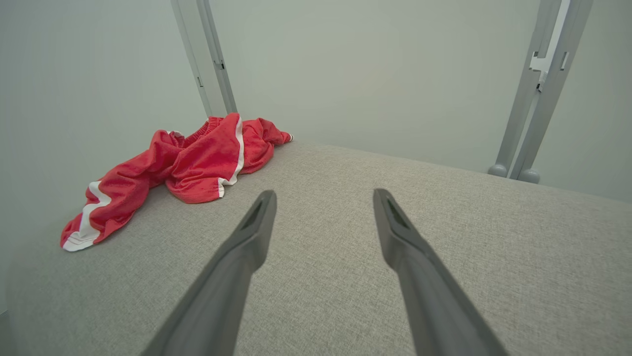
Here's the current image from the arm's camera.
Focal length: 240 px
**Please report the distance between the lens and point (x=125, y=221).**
about 32.8 cm

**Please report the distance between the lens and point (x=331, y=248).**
about 24.6 cm

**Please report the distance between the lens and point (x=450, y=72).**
about 57.1 cm

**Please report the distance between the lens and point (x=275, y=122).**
about 96.9 cm

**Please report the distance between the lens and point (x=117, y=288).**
about 24.7 cm

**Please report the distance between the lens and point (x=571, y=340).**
about 15.4 cm

